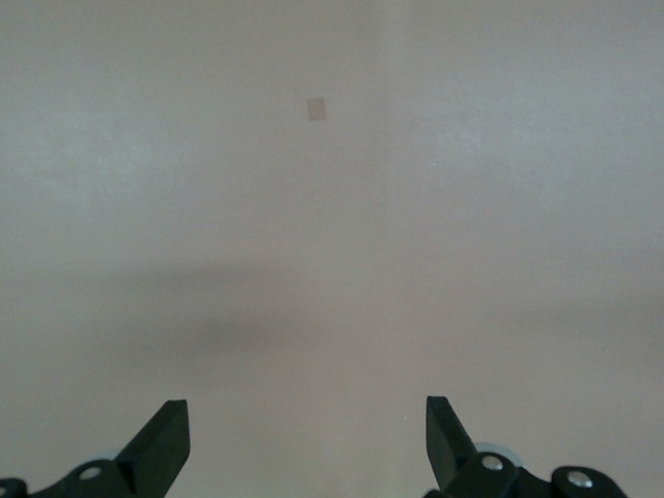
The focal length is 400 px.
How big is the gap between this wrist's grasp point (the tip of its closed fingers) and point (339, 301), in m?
0.421

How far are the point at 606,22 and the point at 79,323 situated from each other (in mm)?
843

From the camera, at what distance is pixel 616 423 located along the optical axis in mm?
602

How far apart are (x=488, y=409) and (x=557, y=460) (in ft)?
0.460

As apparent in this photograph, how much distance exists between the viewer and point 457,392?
602 millimetres

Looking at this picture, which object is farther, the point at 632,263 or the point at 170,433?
the point at 632,263

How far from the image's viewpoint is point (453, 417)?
131 millimetres

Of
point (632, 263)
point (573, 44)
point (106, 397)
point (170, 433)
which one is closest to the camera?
point (170, 433)

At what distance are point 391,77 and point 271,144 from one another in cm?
18.5

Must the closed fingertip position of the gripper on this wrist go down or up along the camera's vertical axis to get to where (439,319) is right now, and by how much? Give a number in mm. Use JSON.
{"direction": "down", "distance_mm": 33}

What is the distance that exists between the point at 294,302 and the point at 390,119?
289mm

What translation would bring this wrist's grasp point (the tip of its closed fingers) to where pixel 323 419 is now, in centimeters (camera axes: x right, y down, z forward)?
(-0.8, 19.3, 45.1)

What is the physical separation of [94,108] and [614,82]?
27.63 inches

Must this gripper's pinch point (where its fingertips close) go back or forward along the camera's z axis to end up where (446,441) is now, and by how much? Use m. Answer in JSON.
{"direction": "back", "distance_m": 0.045}

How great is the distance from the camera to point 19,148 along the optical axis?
1.846ft

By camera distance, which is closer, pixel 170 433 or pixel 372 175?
pixel 170 433

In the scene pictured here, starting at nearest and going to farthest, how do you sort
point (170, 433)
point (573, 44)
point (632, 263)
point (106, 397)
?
point (170, 433), point (573, 44), point (632, 263), point (106, 397)

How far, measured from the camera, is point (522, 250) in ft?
1.854

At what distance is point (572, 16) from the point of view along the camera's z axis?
51.4cm

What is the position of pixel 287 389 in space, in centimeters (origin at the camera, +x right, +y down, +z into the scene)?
(-7.2, 20.7, 60.9)

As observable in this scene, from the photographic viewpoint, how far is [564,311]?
577mm

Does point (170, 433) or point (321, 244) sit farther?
point (321, 244)

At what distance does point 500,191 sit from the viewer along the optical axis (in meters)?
0.553

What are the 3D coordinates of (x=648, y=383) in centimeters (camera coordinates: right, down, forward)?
(46.4, 19.2, 59.0)

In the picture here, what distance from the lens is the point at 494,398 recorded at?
60.2 cm

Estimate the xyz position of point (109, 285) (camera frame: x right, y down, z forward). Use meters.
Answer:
(-0.334, 0.048, 0.591)

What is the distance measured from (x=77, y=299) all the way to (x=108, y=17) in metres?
0.398
